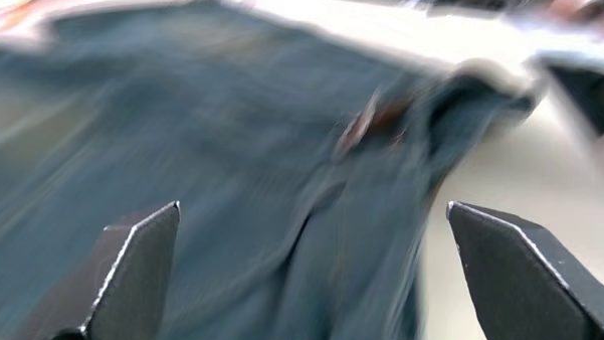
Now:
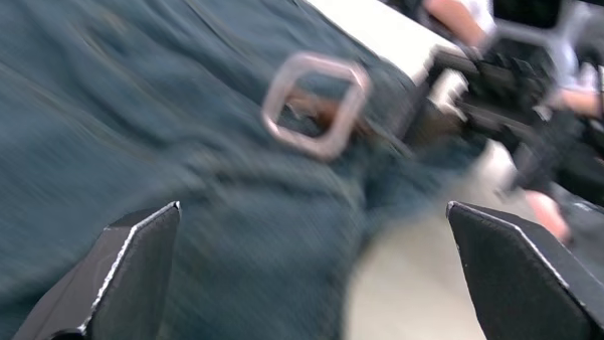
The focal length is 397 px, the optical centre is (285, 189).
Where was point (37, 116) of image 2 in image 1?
[229, 171]
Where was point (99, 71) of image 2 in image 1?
[246, 134]
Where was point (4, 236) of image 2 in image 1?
[248, 234]
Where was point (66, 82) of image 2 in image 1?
[233, 147]
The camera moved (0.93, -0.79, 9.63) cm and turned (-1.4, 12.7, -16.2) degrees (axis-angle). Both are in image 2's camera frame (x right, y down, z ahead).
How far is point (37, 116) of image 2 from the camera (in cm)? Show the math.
Same point in image 1: (229, 171)
Lens distortion: small
With the camera's turn undone = (229, 171) rotated by (1.4, -12.7, 16.2) degrees = (145, 131)
Disparity in x = 145 - 37 = 108 px
Pixels from centre = 145 - 285 = -140 px
Depth = (focal length * move right - pixels from centre * move ahead) / disparity = (397 * 0.93 - (-140) * 9.63) / 108 = (369.21 - (-1348.2)) / 108 = 1717.41 / 108 = 15.9 cm
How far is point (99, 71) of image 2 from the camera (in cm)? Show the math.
Same point in image 1: (246, 134)
Lens distortion: small
With the camera's turn undone = (246, 134) rotated by (1.4, -12.7, 16.2) degrees = (174, 100)
Disparity in x = 174 - 99 = 75 px
Pixels from centre = 174 - 285 = -111 px
Depth = (focal length * move right - pixels from centre * move ahead) / disparity = (397 * 0.93 - (-111) * 9.63) / 75 = (369.21 - (-1068.93)) / 75 = 1438.14 / 75 = 19.2 cm
